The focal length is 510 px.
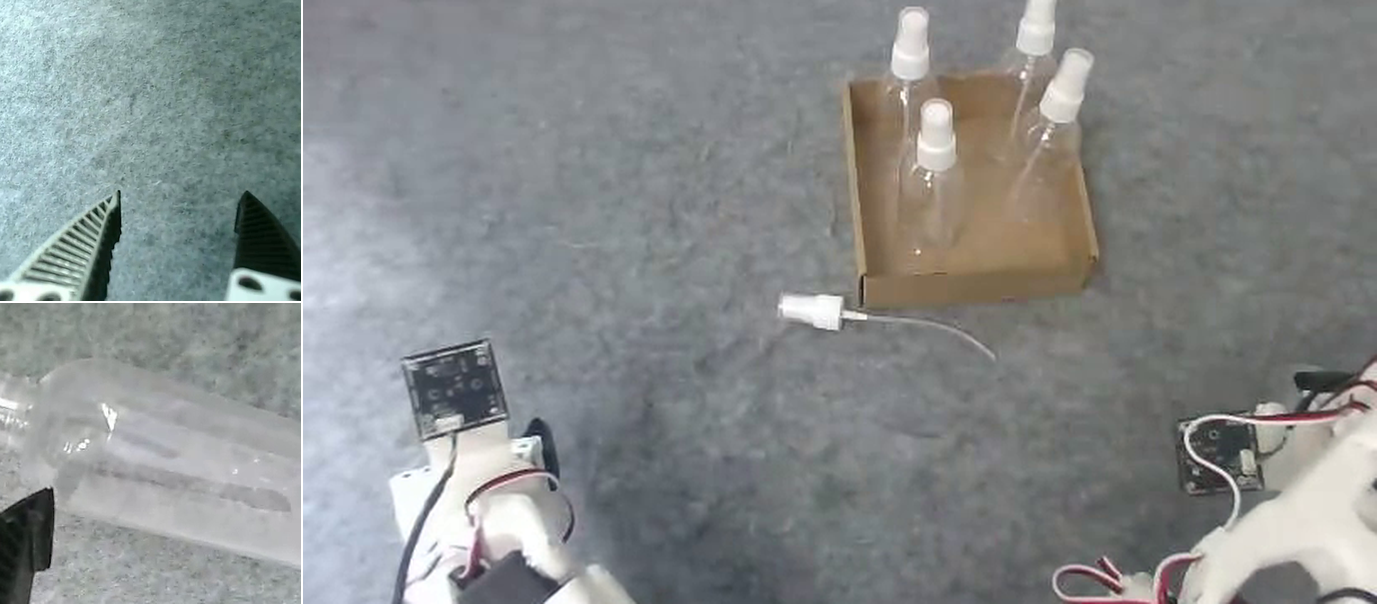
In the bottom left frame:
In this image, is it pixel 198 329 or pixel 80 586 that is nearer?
pixel 198 329

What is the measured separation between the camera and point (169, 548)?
198 millimetres

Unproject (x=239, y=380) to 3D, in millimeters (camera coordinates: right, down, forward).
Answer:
(27, -22, 154)

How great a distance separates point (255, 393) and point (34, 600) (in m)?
0.119

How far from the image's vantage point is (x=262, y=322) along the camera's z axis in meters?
0.144

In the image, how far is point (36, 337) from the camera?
5.33 inches

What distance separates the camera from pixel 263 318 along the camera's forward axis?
0.469 ft

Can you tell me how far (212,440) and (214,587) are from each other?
0.088m

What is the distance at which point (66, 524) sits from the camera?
180 millimetres

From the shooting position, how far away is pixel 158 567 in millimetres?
204

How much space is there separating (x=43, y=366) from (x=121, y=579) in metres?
0.100

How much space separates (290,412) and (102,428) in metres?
0.063

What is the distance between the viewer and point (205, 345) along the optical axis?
145mm

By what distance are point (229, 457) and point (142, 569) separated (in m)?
0.070

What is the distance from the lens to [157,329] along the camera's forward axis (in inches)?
5.50

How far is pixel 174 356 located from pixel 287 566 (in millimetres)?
107

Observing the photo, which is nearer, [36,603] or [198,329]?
[198,329]

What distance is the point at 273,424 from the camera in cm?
16.3

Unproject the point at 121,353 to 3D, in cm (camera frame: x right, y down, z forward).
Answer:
(-0.8, -2.8, 14.2)

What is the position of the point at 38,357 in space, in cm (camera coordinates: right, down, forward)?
(-3.1, -2.7, 13.9)
